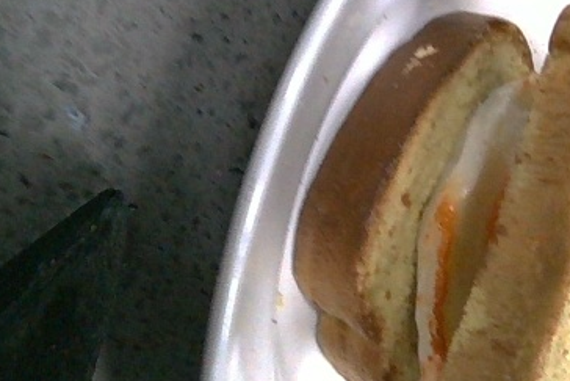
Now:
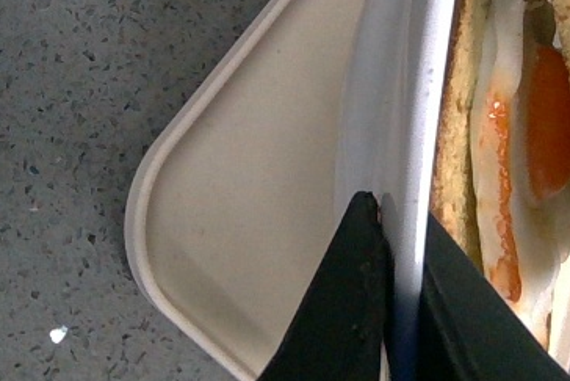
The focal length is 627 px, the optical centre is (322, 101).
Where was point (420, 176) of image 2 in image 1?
moved
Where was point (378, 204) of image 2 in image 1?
on the gripper
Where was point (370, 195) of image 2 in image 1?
on the gripper
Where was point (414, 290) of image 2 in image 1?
on the gripper
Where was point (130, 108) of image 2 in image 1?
out of view
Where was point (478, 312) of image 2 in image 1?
on the gripper
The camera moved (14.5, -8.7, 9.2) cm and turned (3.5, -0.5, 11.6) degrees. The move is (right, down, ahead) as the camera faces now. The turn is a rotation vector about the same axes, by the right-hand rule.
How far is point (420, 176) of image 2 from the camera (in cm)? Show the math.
In image 1: it moved, so can't triangulate
Depth by eye ≈ 7.5 cm
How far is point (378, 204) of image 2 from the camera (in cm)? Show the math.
In image 1: it moves with the camera, so can't triangulate
Depth by eye ≈ 9.1 cm
